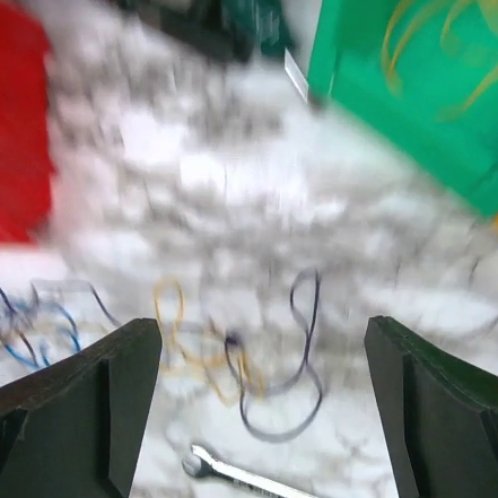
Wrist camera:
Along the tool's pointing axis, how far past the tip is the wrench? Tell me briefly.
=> Around 1.5 cm to go.
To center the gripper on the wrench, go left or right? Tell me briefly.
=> left
